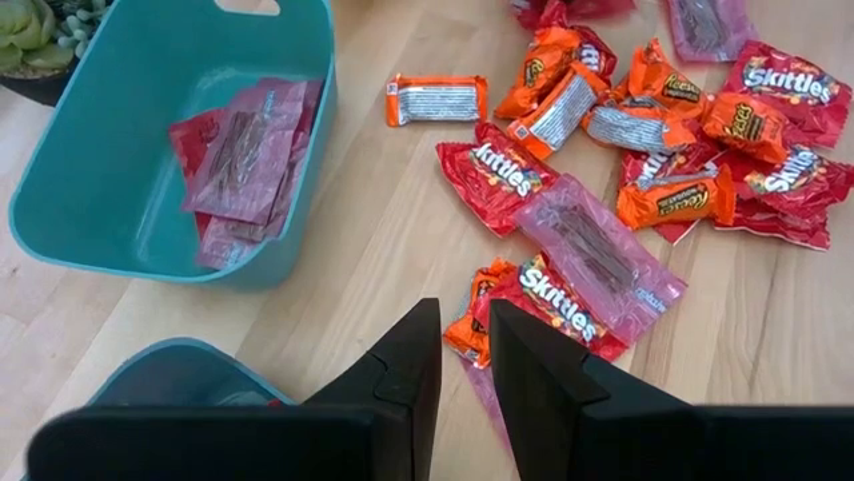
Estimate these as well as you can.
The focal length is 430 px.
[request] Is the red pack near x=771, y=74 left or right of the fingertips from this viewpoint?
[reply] right
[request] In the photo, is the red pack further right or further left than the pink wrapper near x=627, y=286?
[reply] right
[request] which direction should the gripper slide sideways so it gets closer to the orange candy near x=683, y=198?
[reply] right
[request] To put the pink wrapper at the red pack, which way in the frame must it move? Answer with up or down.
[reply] up
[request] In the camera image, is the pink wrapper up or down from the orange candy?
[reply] down
